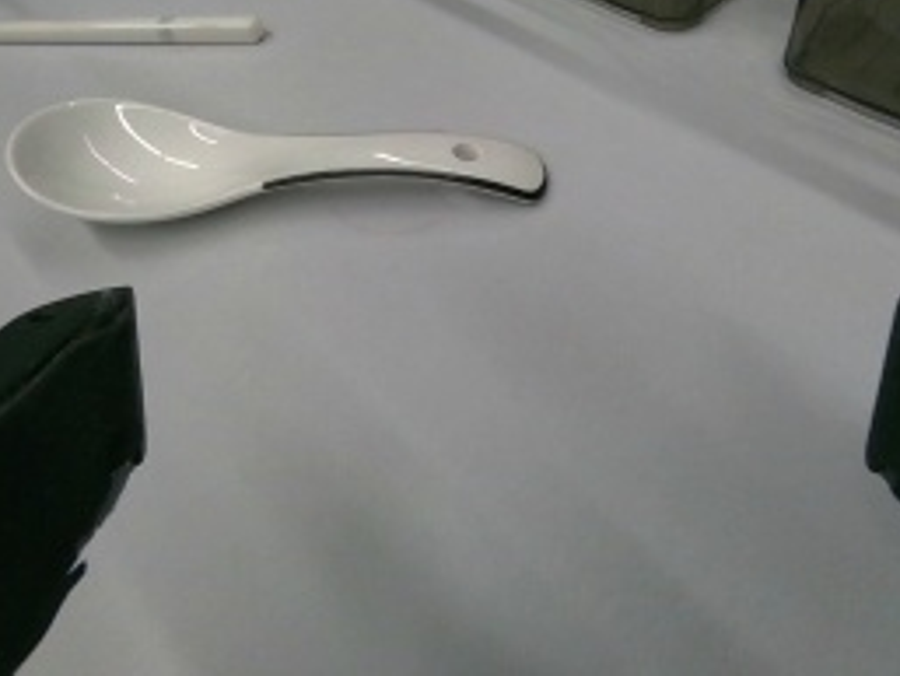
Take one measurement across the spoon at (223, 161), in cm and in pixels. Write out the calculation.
Actual size ~ 13.1 cm
Endpoints: (8, 161), (537, 161)
Size in the image = 537 - 8 = 529 px
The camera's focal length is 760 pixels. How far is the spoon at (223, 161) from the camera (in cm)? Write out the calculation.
Depth = focal length * actual size / size in the image = 760 * 13.1 / 529 = 18.8 cm
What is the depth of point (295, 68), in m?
0.235
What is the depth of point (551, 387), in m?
0.151
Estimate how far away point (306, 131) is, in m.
0.214
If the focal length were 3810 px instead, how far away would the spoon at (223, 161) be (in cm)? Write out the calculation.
Depth = focal length * actual size / size in the image = 3810 * 13.1 / 529 = 94.3 cm
